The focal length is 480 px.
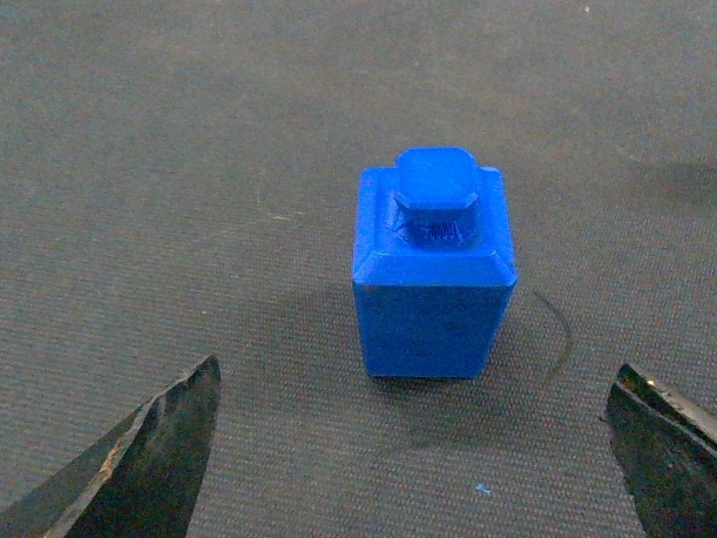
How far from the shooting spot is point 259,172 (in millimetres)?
263

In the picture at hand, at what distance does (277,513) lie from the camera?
16.4 centimetres

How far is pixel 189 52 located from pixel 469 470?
1.061 ft

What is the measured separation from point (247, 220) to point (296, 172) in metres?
0.041

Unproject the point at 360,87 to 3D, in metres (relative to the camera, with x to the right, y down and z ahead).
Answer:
(0.002, -0.117, 0.307)

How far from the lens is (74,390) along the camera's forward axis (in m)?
0.192

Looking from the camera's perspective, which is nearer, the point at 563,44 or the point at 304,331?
the point at 304,331

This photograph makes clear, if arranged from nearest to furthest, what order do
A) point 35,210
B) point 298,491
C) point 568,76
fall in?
point 298,491
point 35,210
point 568,76

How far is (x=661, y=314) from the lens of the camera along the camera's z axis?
7.88 inches

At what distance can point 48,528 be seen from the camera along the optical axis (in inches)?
2.43

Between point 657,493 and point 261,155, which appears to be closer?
point 657,493

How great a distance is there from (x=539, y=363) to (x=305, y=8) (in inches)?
12.73

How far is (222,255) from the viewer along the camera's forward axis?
23.0 cm

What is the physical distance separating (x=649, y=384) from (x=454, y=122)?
0.223m

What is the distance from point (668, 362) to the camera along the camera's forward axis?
18.8cm

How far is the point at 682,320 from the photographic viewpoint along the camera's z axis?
19.8 cm

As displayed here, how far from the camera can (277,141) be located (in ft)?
0.912

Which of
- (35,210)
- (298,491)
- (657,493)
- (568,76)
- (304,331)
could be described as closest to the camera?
(657,493)

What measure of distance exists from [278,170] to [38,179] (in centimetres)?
13.2

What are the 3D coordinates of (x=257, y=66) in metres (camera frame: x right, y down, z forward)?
(-0.068, -0.137, 0.325)

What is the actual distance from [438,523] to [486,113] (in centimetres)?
22.7

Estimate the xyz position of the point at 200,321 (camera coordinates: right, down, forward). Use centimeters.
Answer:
(-6.9, 2.3, 21.0)

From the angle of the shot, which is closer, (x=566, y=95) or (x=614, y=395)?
(x=614, y=395)
